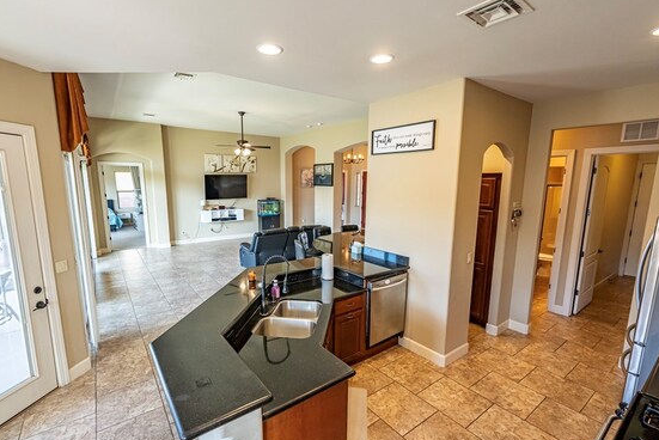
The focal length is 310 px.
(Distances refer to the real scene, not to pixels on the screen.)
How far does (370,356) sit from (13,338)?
10.4 ft

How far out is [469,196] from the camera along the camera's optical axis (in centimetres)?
305

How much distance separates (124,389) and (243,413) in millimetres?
2170

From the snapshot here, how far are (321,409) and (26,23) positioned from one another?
8.81ft

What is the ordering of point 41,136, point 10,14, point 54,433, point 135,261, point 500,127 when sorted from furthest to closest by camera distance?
point 135,261 > point 500,127 > point 41,136 > point 54,433 > point 10,14

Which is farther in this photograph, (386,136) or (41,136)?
(386,136)

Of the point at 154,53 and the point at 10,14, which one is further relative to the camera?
the point at 154,53

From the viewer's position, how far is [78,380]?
2745mm

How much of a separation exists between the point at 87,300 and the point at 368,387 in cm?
309

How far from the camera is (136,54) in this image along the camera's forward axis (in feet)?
7.33

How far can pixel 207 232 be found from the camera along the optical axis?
29.2ft

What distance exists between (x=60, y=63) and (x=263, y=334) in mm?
2622

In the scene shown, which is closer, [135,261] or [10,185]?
[10,185]

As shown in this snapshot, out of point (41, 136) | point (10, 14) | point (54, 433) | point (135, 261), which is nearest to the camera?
point (10, 14)

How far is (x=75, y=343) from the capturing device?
9.21 feet

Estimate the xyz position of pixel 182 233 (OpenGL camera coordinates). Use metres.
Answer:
(-4.11, -0.40, -8.45)

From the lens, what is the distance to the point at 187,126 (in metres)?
7.88

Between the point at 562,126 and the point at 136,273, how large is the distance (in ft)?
23.4

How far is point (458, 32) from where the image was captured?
1.93m

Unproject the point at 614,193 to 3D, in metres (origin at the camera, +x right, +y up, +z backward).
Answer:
(4.57, 0.42, -5.08)

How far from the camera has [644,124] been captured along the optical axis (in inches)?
140

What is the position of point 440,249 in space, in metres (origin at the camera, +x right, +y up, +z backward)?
(1.09, -0.30, -3.05)

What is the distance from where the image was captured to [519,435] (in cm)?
225
